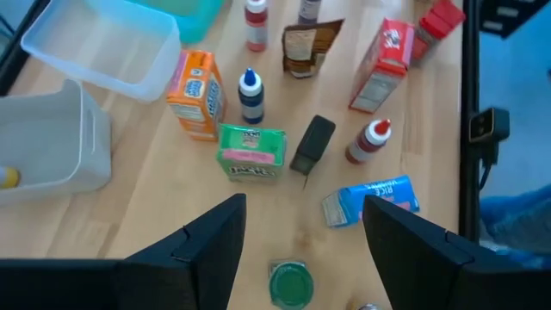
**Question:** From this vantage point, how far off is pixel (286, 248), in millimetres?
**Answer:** 385 millimetres.

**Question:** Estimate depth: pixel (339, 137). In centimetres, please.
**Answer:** 43.7 centimetres.

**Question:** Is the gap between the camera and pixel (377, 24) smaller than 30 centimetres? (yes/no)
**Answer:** No.

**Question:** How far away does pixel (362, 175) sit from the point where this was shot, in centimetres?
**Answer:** 42.1 centimetres.

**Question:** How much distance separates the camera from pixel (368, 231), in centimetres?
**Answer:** 10.0 centimetres.

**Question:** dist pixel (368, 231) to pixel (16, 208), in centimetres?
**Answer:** 48.6 centimetres.

